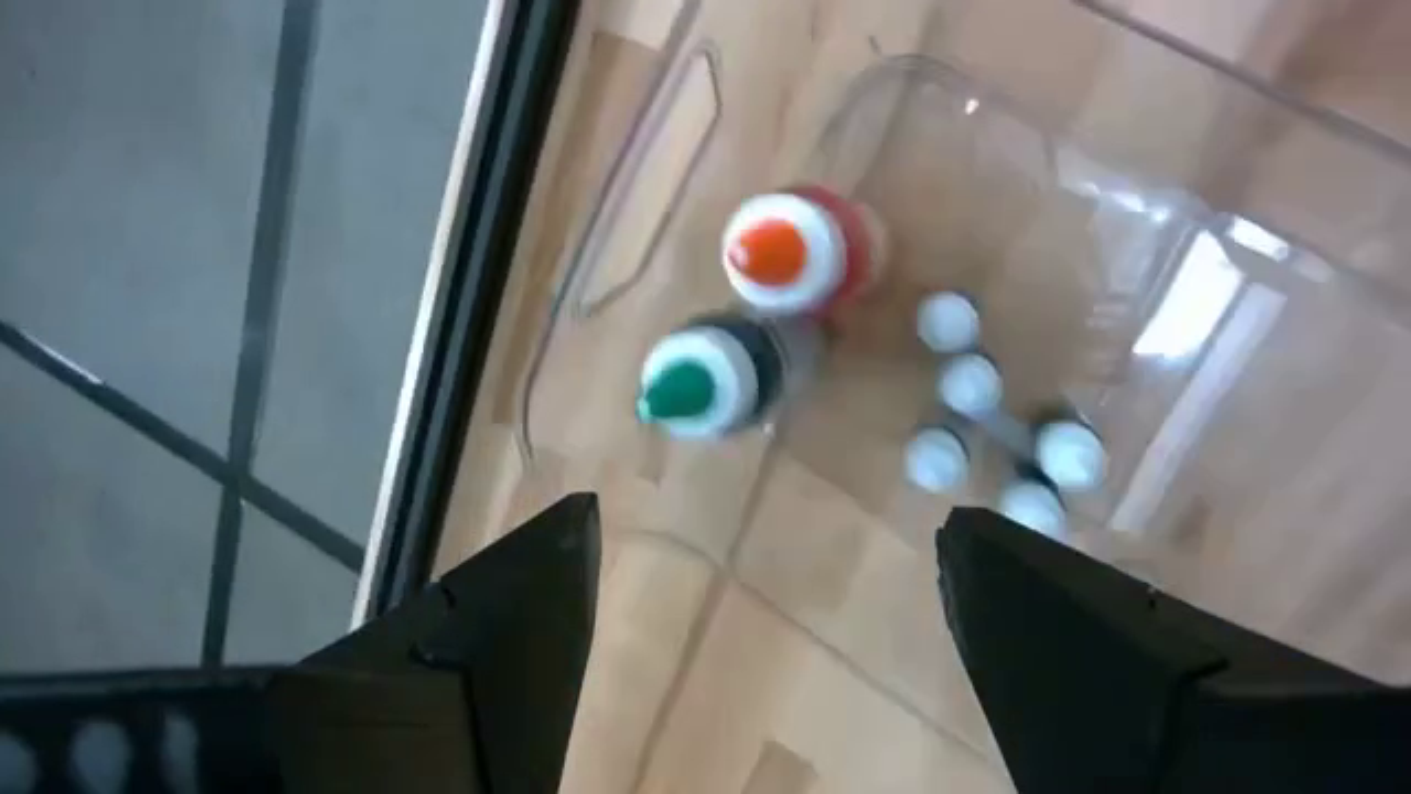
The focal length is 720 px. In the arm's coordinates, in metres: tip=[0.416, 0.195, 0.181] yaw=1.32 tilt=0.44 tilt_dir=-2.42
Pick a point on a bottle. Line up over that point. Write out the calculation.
Bottle: at (728, 365)
Spot straight below the gripper: (904, 411)
Gap right in the image ~ -0.032 m
Gap up in the image ~ 0.022 m
Image right, in the arm's axes = (cos(yaw), sin(yaw)) = (cos(1.32), sin(1.32)) = (0.248, 0.969)
Image up, in the arm's axes = (-sin(yaw), cos(yaw)) = (-0.969, 0.248)
Move = gap right * image right + gap up * image up = -0.032 * (0.248, 0.969) + 0.022 * (-0.969, 0.248) = (-0.029, -0.026) m
New position = tip + move = (0.416, 0.195) + (-0.029, -0.026) = (0.387, 0.169) m
Distance to move = sqrt((-0.029)**2 + (-0.026)**2) = 0.039 m
Lined up already (within 0.02 m)? 0.039 >= 0.02, so no
